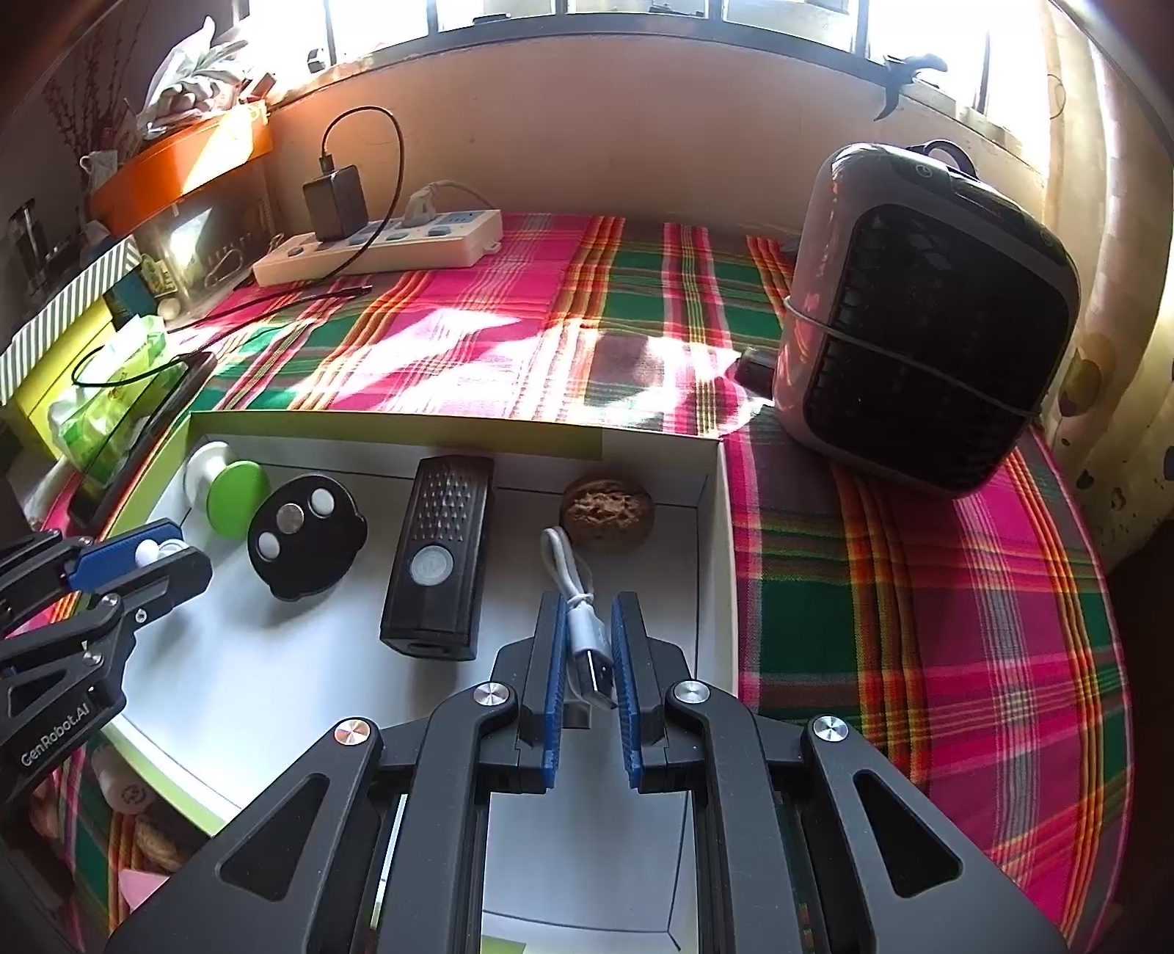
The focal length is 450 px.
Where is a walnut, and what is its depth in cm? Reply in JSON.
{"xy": [607, 514], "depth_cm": 13.4}
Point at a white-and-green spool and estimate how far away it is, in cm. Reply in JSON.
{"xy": [235, 489], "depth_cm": 14.1}
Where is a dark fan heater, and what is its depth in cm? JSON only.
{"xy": [925, 323], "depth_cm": 11.1}
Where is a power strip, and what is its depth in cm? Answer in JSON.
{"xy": [382, 250], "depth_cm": 29.8}
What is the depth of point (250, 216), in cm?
36.8
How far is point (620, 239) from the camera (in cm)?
33.5
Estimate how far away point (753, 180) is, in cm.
32.8
